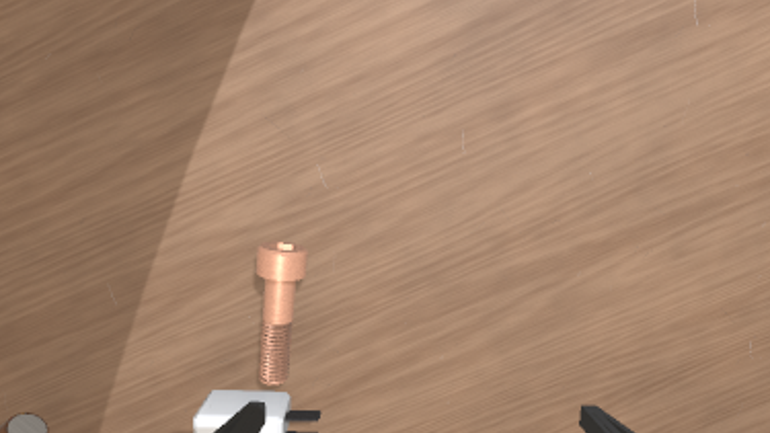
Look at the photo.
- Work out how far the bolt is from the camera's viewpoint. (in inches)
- About 8.2 in.
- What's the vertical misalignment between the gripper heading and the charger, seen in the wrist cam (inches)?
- The charger is 1.9 in down.
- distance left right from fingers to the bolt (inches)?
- 2.7 in left.
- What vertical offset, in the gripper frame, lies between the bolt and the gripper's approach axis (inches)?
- 0.5 in up.
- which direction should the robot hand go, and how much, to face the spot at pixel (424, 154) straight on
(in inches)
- I'd say 0.2 in right and 3.5 in up.
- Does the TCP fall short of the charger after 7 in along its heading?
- No.
